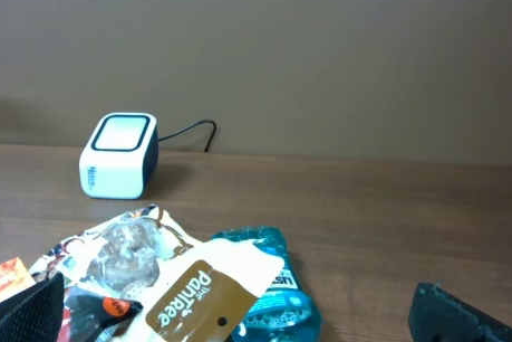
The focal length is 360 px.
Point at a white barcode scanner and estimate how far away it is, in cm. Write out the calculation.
Position in the image: (119, 155)
Opposite edges: (80, 155), (157, 155)
Size in the image = 157 - 80 = 77 px
Physical size: about 10.5 cm
Distance = focal length * physical size / size in the image = 360 * 10.5 / 77 = 49.1 cm
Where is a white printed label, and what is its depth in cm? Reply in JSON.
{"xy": [286, 283], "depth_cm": 30.4}
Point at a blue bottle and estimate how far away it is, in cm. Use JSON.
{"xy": [278, 329], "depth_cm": 26.9}
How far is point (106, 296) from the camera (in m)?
0.291
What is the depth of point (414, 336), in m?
0.093
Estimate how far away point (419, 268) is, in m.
0.373
